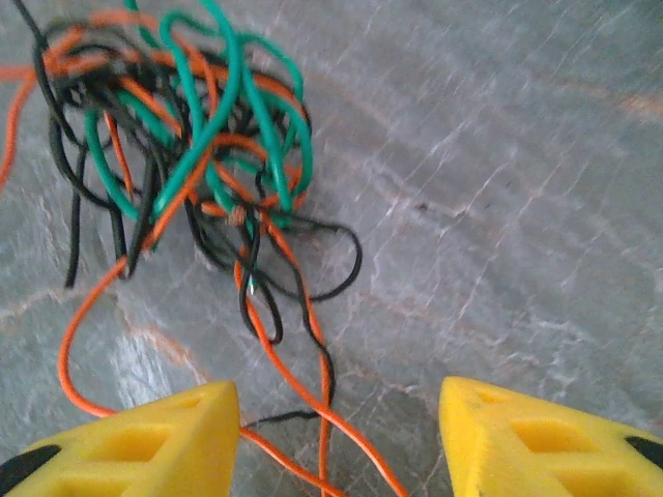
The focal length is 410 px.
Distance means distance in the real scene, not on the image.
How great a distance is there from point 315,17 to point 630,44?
0.12 m

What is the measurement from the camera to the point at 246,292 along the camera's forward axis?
12.5cm

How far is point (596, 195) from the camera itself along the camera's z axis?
0.13m

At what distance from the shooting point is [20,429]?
0.13m

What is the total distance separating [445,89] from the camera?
15.1 centimetres

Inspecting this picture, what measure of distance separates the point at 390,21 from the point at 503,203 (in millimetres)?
92

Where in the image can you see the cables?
[197, 146]

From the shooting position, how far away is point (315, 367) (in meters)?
0.12

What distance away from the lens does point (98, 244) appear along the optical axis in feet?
0.48

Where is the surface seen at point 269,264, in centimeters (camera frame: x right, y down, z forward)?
(-2.2, 0.6, 13.6)

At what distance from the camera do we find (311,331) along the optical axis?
4.87 inches

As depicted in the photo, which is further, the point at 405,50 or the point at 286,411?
the point at 405,50

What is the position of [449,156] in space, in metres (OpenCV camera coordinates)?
(0.039, -0.031, 0.141)

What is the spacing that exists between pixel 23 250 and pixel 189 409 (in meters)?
0.12

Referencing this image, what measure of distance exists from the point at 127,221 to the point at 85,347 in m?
0.05

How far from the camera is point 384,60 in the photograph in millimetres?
160

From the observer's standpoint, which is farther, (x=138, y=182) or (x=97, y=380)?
(x=138, y=182)

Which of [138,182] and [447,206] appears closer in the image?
[447,206]
